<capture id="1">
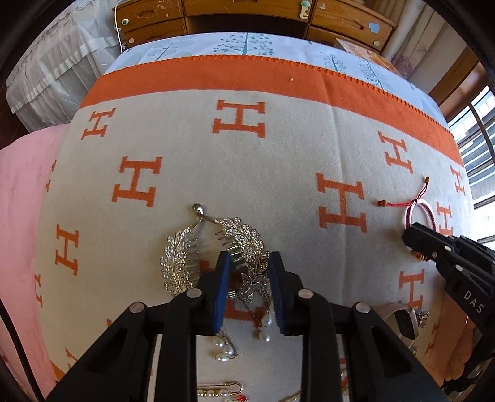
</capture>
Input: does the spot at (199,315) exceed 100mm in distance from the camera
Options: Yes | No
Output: No
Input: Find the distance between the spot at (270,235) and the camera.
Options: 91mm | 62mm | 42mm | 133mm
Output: 133mm
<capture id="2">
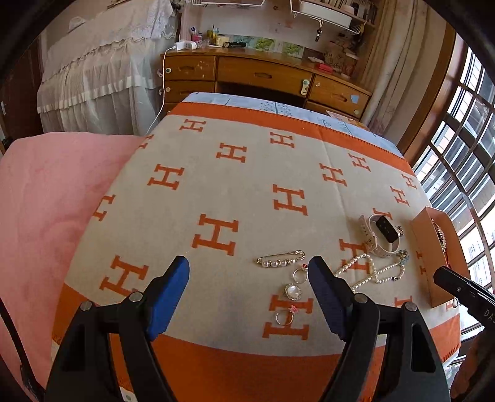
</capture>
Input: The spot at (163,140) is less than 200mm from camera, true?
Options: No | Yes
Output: No
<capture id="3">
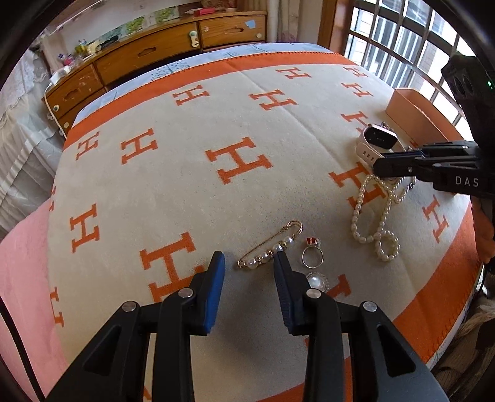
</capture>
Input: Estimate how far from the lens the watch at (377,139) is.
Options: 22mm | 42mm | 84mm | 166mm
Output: 166mm
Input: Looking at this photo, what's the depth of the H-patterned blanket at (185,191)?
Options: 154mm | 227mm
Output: 154mm
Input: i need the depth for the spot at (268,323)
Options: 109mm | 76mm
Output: 109mm
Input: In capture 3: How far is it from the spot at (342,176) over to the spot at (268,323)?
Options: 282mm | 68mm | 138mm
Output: 138mm
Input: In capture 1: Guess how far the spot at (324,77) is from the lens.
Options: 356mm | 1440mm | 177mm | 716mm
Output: 177mm
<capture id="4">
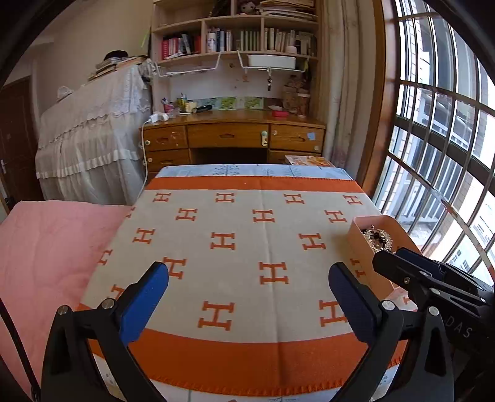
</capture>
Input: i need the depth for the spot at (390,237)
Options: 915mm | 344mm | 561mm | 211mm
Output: 344mm
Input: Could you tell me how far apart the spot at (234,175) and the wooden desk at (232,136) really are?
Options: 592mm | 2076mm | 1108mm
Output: 592mm
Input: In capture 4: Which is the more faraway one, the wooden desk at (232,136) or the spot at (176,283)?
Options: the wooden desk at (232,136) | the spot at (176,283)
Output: the wooden desk at (232,136)
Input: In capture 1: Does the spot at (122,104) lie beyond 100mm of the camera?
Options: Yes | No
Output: Yes
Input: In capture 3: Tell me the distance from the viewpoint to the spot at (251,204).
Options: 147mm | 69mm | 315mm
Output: 147mm
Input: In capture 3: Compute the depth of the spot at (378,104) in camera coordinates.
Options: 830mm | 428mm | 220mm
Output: 220mm
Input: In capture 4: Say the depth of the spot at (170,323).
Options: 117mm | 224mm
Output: 224mm
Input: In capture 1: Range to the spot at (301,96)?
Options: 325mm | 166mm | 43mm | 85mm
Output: 166mm
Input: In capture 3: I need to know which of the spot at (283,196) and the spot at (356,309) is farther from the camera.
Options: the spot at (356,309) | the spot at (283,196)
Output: the spot at (283,196)
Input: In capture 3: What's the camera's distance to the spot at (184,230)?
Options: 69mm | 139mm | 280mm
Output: 139mm
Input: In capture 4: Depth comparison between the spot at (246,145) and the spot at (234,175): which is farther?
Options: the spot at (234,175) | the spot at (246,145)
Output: the spot at (246,145)
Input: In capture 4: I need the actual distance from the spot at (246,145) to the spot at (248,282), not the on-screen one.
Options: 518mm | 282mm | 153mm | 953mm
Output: 953mm
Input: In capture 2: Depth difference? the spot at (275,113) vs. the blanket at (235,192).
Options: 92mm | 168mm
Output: 168mm
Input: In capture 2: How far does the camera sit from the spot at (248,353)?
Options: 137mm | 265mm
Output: 137mm
